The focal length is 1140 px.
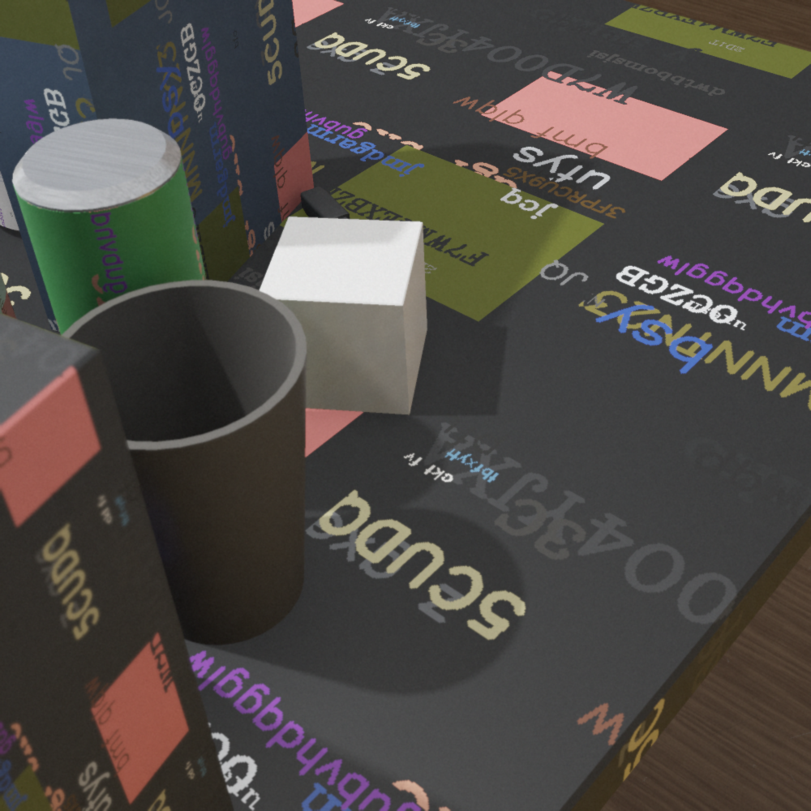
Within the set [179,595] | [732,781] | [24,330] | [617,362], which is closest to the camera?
[24,330]

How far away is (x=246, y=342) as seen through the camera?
1.203 feet

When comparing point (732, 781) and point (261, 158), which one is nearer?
point (261, 158)

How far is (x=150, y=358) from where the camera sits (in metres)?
0.370

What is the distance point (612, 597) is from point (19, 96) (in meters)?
0.284

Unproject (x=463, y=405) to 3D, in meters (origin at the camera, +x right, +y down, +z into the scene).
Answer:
(0.024, 0.000, 0.464)

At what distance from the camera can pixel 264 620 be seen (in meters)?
0.380

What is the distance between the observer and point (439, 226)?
0.563 meters

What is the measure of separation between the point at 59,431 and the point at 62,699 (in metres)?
0.061

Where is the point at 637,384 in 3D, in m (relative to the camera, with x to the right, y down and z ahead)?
(0.095, -0.009, 0.469)

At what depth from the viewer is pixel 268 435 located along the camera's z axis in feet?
1.051

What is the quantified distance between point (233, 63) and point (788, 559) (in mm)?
306

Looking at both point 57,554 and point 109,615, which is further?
point 109,615

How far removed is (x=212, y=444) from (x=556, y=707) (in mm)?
139

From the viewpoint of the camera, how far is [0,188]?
55.2 cm

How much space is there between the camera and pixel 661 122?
62.9 centimetres

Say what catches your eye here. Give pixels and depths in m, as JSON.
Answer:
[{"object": "cup", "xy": [227, 474], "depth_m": 0.319}]

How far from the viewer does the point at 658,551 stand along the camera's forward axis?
0.403 meters
